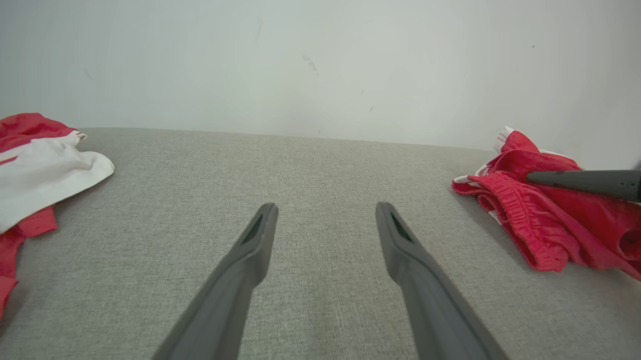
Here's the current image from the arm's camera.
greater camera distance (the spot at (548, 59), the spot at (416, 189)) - The spot at (548, 59)
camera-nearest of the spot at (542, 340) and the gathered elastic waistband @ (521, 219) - The spot at (542, 340)
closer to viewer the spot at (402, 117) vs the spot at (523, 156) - The spot at (523, 156)
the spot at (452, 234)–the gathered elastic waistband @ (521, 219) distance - 5.9 cm
